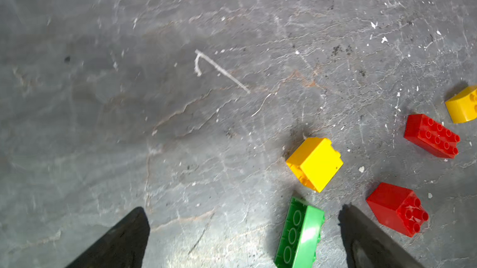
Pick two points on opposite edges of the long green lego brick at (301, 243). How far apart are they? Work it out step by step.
Physical size ≈ 3.6 cm
Opposite edges: (281, 238), (316, 247)
Size in pixels = sqrt((316 - 281)^2 + (247 - 238)^2) = 36 px
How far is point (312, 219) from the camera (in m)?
0.191
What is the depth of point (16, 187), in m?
0.163
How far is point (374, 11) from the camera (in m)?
0.286
